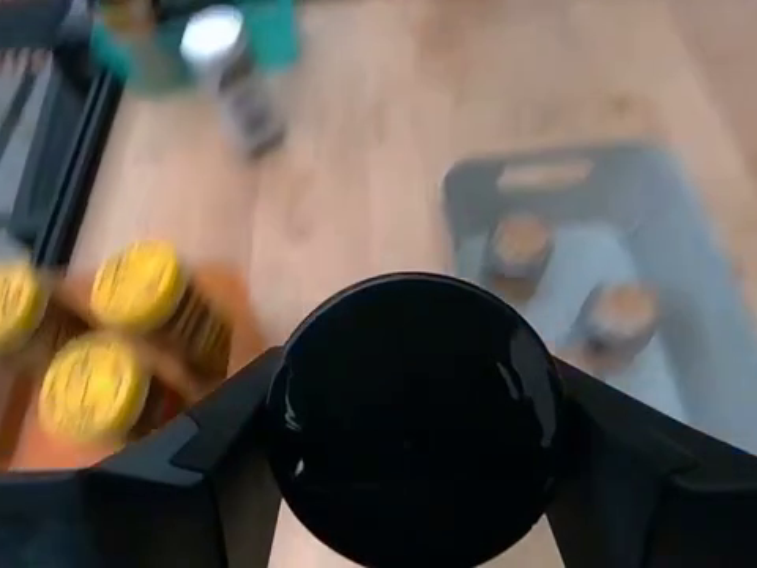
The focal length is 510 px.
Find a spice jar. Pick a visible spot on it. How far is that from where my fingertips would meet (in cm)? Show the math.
Where the fingertips would meet: at (404, 378), depth: about 11.0 cm
Spice jar: at (149, 300), depth: about 25.8 cm
Ahead = object depth - fingertip depth = 25.8 - 11.0 = 14.8 cm
Right of the fingertips: about -11.5 cm
Down from the fingertips: about -1.3 cm
Distance = sqrt(ahead^2 + right^2 + down^2) = sqrt(14.8^2 + (-11.5)^2 + (-1.3)^2) = 18.8 cm
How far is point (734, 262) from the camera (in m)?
0.342
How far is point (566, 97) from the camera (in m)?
0.436
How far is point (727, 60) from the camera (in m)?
0.430
